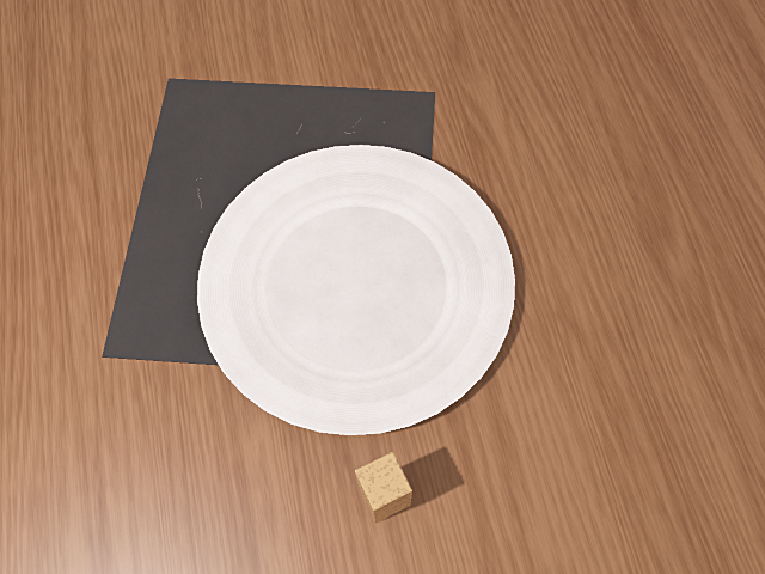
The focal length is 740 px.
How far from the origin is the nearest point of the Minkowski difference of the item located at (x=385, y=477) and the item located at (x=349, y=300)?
0.025 metres
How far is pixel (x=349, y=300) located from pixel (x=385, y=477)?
0.165 metres
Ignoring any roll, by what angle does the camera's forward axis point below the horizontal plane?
66°
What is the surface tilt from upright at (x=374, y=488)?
90°
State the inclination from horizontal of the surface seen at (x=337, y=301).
0°
